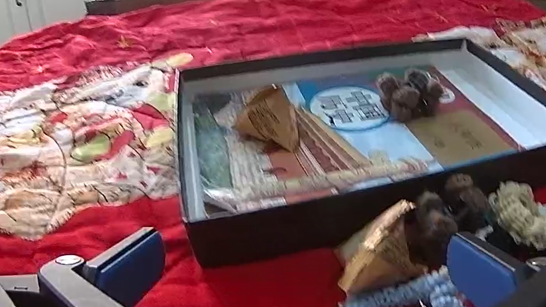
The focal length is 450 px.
> Suppose the brown paper packet near <374, 257> is rotated so it points at the brown paper-wrapped pyramid packet near <267, 118>. Does it then point right or left in the camera's view?
left
> With two side-by-side cameras at this spot, which would have the bigger pixel offset between views: the brown paper-wrapped pyramid packet near <267, 118> or the brown paper packet near <374, 257>?
the brown paper packet
> If the image's left-right axis were reversed, which side of the brown paper-wrapped pyramid packet near <267, 118> would the brown paper packet near <374, 257> be on: left or right?
left
